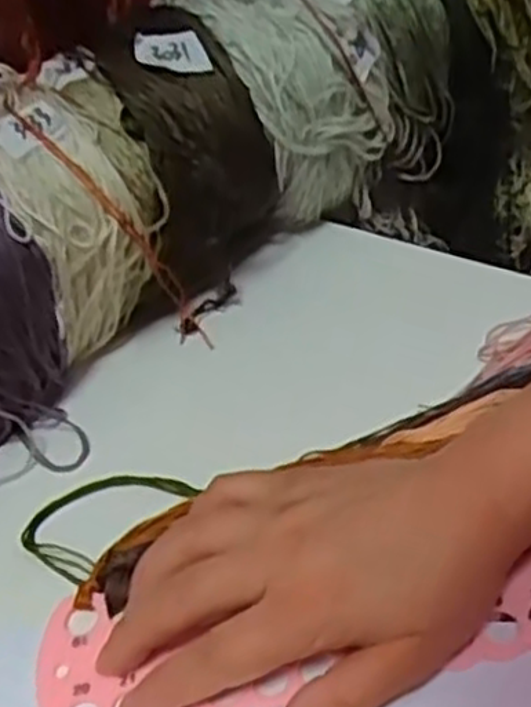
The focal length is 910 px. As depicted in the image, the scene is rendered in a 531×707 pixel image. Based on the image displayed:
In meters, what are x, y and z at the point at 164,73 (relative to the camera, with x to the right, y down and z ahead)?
(-0.038, -0.108, 0.379)

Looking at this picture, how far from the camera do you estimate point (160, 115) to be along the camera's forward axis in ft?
1.230

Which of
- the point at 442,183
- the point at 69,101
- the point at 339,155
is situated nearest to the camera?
the point at 69,101

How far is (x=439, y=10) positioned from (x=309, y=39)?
0.075 meters

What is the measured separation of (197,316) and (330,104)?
109mm

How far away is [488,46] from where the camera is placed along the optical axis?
17.63 inches

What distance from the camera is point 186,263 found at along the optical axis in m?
0.395

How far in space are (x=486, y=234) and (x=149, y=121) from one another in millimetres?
229

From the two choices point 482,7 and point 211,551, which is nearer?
point 211,551

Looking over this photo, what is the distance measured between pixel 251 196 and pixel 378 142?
2.69 inches

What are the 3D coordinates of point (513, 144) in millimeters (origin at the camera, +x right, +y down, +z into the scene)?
(141, -118, 523)

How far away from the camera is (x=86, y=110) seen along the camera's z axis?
0.371m

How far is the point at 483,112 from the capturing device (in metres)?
0.482

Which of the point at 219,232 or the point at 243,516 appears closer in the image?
the point at 243,516

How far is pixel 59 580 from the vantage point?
335 millimetres

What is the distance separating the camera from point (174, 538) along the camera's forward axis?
30.4cm

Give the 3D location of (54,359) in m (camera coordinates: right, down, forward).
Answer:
(-0.083, 0.003, 0.377)

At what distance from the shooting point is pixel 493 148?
505 mm

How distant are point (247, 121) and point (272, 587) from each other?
20.4cm

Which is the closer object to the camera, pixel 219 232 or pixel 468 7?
pixel 219 232

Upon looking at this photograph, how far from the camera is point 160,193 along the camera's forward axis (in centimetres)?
37.4

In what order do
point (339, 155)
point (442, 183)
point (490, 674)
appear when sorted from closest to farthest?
1. point (490, 674)
2. point (339, 155)
3. point (442, 183)

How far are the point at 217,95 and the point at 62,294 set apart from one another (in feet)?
0.331
